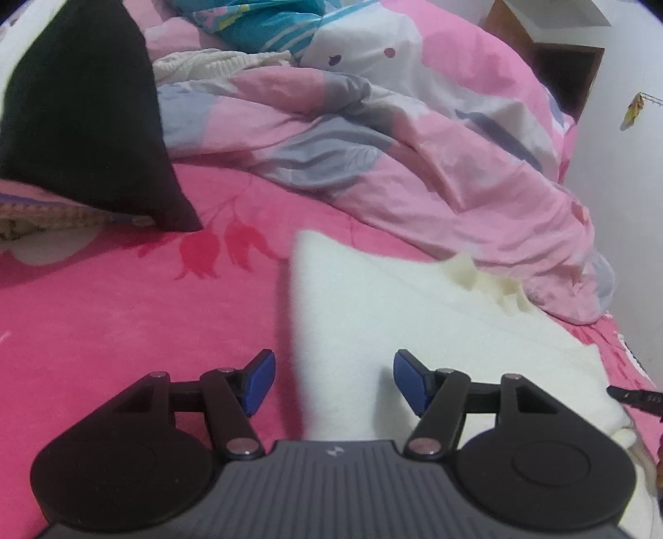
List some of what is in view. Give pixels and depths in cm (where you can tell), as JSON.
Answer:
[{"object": "black garment", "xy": [79, 108]}, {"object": "cream sweater", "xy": [414, 315]}, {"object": "soft pink bedspread", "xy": [104, 311], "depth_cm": 14.6}]

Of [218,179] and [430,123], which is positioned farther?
[430,123]

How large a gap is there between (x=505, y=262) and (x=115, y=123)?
0.492 meters

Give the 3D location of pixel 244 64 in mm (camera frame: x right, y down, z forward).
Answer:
(-147, -360, 399)

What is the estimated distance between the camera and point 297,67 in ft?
1.309

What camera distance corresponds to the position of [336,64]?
41.3cm

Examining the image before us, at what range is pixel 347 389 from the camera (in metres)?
0.143

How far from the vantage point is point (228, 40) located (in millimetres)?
415

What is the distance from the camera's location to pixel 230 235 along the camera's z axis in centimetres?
26.7

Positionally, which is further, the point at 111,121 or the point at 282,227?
the point at 282,227

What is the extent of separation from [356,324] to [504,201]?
41.9 centimetres

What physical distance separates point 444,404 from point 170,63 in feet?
1.931

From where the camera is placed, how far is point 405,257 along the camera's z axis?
352 millimetres

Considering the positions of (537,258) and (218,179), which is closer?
(218,179)

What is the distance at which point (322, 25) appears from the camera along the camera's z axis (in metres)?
0.377

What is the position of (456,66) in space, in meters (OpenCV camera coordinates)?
(0.226, -0.397, 0.430)

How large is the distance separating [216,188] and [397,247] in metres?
0.226

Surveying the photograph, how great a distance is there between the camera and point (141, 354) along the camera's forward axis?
0.139 metres
